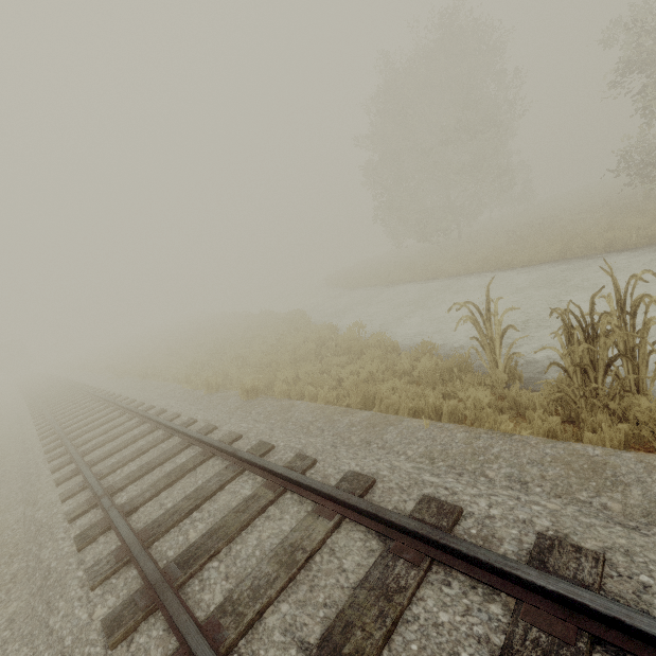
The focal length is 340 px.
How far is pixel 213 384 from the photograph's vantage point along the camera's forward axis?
31.5 ft

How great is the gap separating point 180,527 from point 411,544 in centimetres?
288

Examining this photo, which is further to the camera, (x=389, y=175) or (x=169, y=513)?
(x=389, y=175)

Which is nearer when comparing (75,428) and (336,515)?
(336,515)

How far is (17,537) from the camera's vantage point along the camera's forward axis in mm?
5489

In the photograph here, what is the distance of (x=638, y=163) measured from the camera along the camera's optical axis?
1614 centimetres

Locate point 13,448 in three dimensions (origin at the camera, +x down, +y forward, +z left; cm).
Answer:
(387, 1099, 1007)

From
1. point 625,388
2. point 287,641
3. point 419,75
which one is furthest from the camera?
point 419,75

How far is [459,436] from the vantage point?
4261 mm

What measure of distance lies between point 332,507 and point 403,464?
1.00 m

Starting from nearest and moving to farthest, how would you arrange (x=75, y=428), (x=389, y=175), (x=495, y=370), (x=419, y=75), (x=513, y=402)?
(x=513, y=402) → (x=495, y=370) → (x=75, y=428) → (x=419, y=75) → (x=389, y=175)

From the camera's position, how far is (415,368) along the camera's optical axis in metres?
7.23

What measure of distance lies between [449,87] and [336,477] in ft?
93.0

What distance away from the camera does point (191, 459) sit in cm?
563

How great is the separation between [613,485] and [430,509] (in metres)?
1.58

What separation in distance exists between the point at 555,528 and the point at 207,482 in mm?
4119

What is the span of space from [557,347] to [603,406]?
3139mm

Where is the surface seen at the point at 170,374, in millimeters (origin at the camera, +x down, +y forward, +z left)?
(2002, 14602, 6752)

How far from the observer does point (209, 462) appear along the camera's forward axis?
5441 millimetres

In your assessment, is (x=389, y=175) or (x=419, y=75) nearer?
(x=419, y=75)

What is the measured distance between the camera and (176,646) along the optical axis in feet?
8.90

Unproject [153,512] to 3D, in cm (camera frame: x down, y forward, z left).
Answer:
(250, 463, 237)

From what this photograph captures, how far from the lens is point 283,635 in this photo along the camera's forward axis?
2.52 meters
